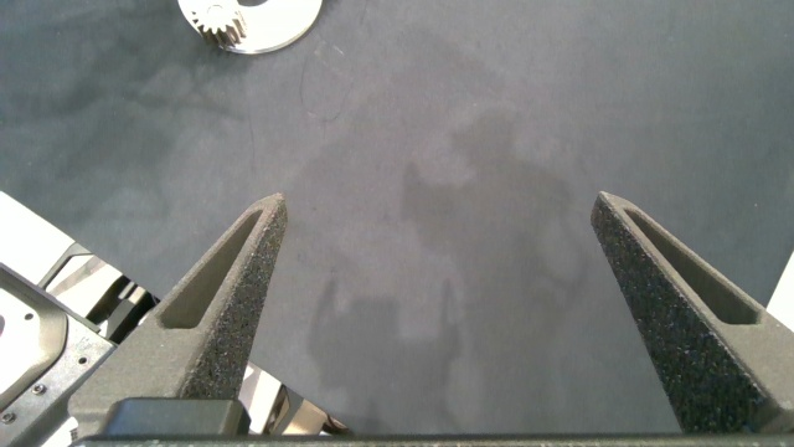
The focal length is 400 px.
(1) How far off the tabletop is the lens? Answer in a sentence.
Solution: The camera is at 36.5 centimeters.
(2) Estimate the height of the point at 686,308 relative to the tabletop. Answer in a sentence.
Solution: It's 28.5 centimeters up.
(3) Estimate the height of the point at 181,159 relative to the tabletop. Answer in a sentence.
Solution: It's 0.0 centimeters up.
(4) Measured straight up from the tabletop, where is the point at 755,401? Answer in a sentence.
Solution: It's 30.0 centimeters up.
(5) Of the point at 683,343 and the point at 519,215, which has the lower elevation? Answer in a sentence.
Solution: It's the point at 519,215.
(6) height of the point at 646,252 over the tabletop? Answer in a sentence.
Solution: Its height is 27.3 centimeters.
